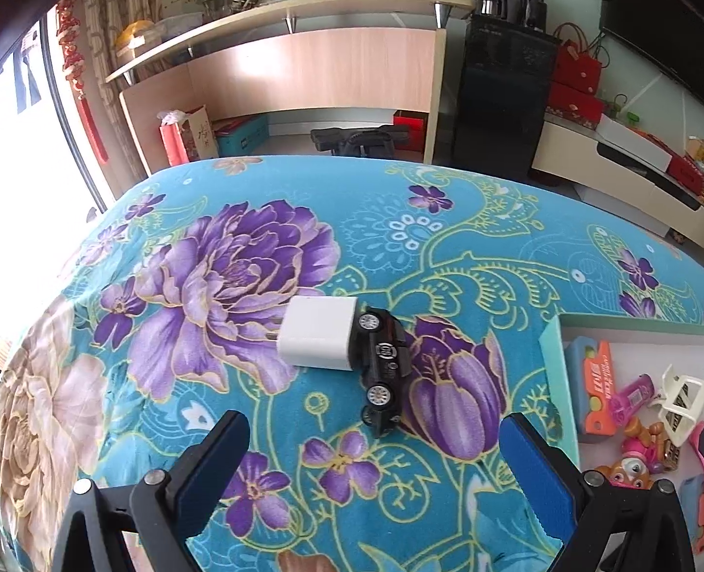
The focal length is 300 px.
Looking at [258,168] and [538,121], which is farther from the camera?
[538,121]

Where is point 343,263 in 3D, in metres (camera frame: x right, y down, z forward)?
(-0.006, -0.017, 0.232)

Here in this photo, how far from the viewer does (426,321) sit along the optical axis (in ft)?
0.647

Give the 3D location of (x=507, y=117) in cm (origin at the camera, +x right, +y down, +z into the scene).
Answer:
(56.0, -65.8, 89.6)

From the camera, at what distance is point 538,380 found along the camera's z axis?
0.533 feet

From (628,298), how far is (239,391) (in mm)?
339

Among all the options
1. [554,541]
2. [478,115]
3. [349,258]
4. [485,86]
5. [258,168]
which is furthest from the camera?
[478,115]

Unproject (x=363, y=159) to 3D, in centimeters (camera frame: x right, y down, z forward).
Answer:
(1.2, -15.6, 34.6)

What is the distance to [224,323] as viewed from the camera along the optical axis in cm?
20.4

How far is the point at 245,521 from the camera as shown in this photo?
116 mm

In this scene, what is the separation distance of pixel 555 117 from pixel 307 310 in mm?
1341

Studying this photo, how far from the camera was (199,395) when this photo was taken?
0.166 metres

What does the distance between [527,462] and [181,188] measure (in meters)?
0.444

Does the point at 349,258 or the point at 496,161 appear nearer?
the point at 349,258

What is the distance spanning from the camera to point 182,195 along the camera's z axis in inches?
13.15

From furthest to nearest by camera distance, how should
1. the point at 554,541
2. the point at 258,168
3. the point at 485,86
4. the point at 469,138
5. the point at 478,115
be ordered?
1. the point at 469,138
2. the point at 478,115
3. the point at 485,86
4. the point at 258,168
5. the point at 554,541

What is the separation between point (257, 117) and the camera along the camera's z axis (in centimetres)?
138.4

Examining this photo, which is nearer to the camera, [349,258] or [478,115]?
[349,258]

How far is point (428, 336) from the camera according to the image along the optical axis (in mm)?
190

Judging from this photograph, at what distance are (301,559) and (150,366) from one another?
6.54 inches

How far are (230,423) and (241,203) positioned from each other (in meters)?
0.261

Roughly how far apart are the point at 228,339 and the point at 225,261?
8.1 centimetres

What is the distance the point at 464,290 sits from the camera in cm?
21.1
